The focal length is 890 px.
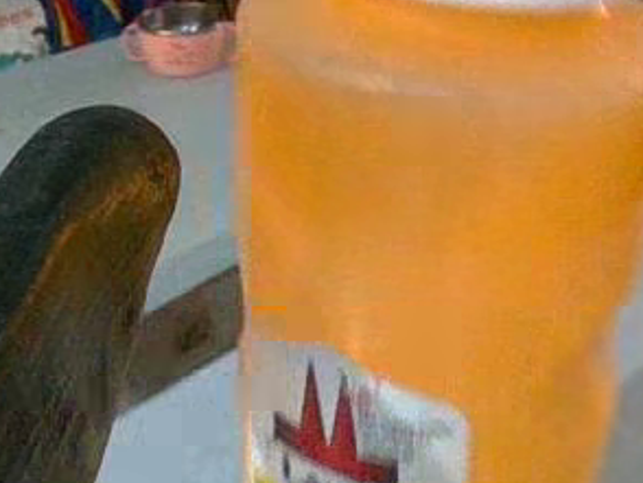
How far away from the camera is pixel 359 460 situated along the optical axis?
12.0 cm

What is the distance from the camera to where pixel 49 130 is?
0.100m

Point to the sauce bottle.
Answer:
(447, 241)

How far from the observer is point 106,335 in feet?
0.276

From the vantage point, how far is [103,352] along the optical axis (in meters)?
0.084

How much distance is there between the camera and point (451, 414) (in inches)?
4.46

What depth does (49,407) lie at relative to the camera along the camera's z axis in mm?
71

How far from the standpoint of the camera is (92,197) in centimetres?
8.1

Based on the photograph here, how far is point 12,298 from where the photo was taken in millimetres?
67
